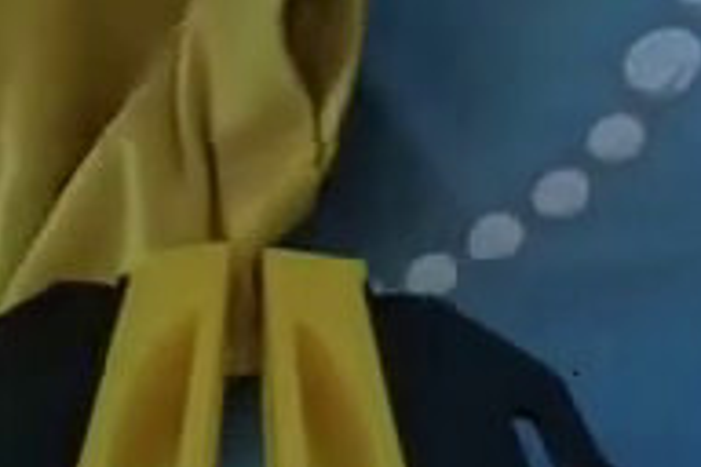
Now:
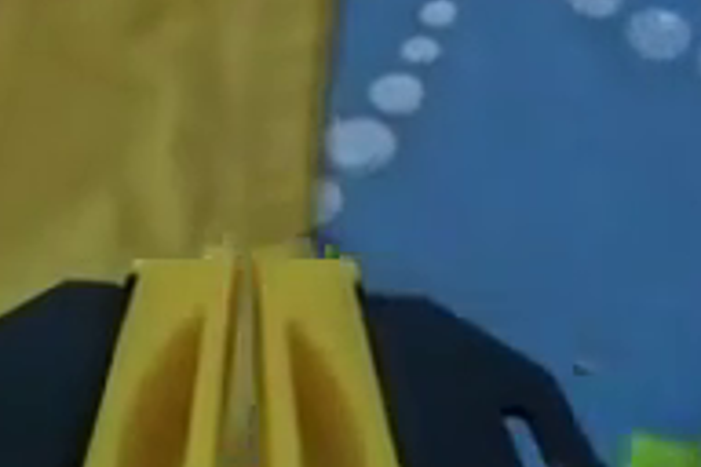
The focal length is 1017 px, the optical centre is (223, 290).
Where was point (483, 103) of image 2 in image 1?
out of view
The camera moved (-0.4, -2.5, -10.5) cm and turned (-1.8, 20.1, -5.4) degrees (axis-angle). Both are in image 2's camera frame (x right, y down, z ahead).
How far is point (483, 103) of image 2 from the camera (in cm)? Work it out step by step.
Match in image 1: out of view, so can't triangulate
Estimated depth ~ 34.2 cm
